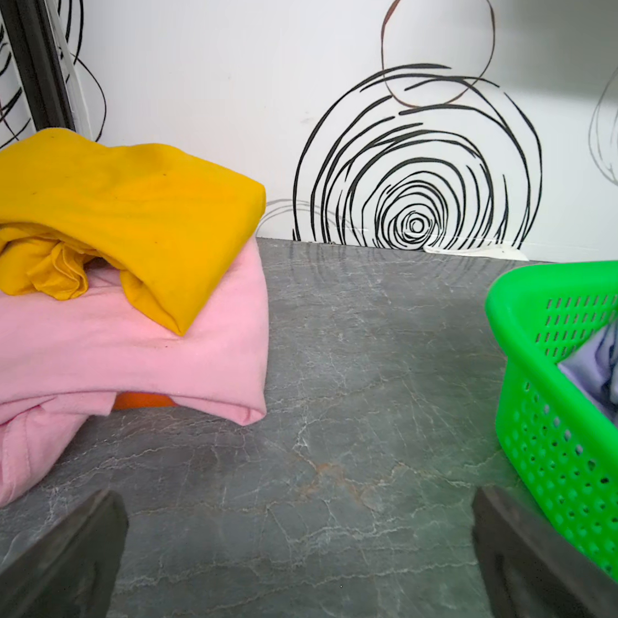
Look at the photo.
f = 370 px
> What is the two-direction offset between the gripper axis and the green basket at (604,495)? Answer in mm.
right 139 mm, down 63 mm
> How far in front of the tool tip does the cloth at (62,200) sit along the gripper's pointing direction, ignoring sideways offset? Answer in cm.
roughly 16 cm
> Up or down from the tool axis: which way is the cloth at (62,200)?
up
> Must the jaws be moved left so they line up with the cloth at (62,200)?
yes
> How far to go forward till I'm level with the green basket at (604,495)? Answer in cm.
roughly 5 cm
